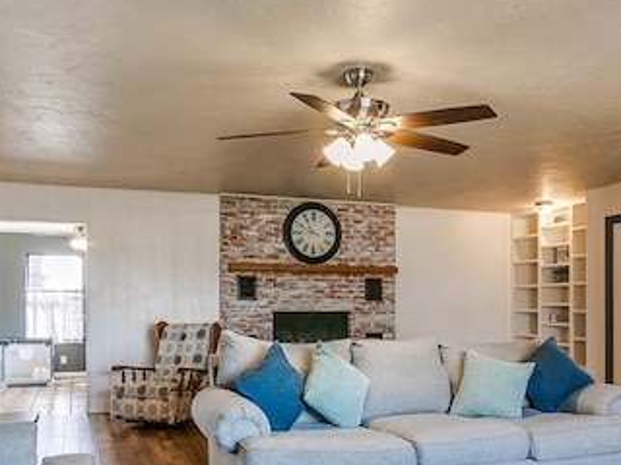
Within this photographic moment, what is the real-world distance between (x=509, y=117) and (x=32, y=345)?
7.54 m

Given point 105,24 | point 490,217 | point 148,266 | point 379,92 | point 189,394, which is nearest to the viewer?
point 105,24

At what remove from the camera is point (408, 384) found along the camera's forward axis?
3756 millimetres

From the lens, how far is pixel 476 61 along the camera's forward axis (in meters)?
3.28

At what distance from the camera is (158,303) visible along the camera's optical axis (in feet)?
23.1

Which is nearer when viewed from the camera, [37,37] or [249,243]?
[37,37]

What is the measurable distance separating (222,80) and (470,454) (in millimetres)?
2370

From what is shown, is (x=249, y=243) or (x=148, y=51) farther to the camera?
(x=249, y=243)

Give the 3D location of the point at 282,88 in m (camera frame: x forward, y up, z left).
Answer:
(3.71, 0.79, 0.15)

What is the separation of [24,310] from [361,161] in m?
8.51

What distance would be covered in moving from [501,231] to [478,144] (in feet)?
12.9

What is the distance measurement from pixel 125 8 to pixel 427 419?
2.50m

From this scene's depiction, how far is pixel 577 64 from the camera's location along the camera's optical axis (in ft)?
10.9

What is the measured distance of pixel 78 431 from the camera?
5.70m

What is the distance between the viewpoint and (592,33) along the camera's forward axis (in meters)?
2.94

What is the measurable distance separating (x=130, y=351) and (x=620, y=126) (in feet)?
17.1

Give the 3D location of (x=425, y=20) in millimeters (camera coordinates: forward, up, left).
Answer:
(2832, 896, -501)

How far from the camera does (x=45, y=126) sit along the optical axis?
4608 mm

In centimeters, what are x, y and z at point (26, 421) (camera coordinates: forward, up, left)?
(256, -76, 113)

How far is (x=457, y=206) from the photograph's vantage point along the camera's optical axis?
316 inches

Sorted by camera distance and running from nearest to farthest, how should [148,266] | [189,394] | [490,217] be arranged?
[189,394] → [148,266] → [490,217]

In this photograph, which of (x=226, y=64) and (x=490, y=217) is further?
(x=490, y=217)

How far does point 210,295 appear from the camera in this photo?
23.6 feet
